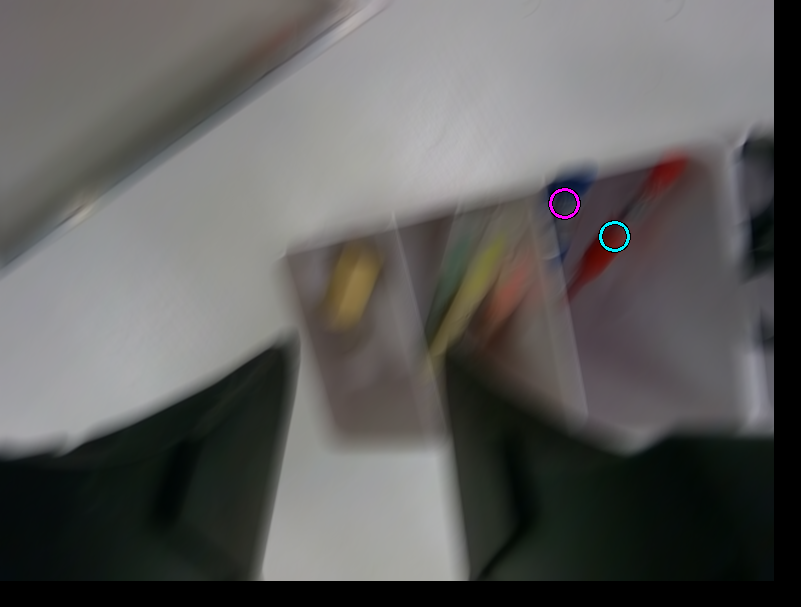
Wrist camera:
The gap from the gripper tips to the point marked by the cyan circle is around 102 mm.
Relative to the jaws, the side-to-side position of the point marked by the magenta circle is 65 mm right.
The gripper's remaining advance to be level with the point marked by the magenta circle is 42 mm.
